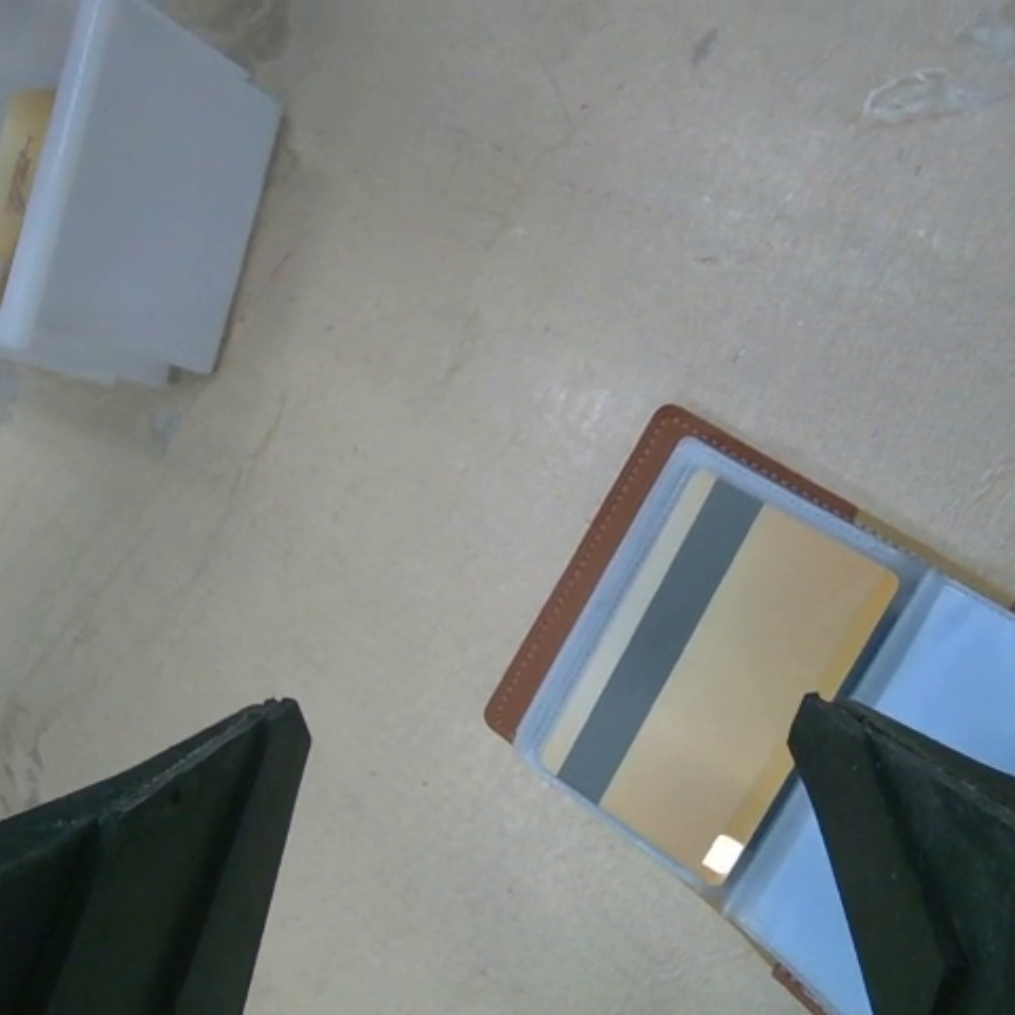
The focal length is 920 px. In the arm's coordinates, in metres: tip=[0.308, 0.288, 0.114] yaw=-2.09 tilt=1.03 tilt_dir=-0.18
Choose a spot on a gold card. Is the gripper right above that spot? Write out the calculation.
Gold card: at (751, 603)
Spot straight below the gripper: (717, 669)
Gap right in the picture ~ 0.009 m
Gap up in the picture ~ 0.015 m
Picture right, in the arm's axes = (cos(yaw), sin(yaw)) = (cos(-2.09), sin(-2.09)) = (-0.496, -0.868)
Picture up, in the arm's axes = (-sin(yaw), cos(yaw)) = (0.868, -0.496)
Move = gap right * picture right + gap up * picture up = 0.009 * (-0.496, -0.868) + 0.015 * (0.868, -0.496) = (0.009, -0.015) m
Target = tip + move = (0.308, 0.288) + (0.009, -0.015) = (0.317, 0.273) m
Length of the move = sqrt(0.009**2 + (-0.015)**2) = 0.017 m
Lined up (within 0.02 m)? 0.017 < 0.02, so yes
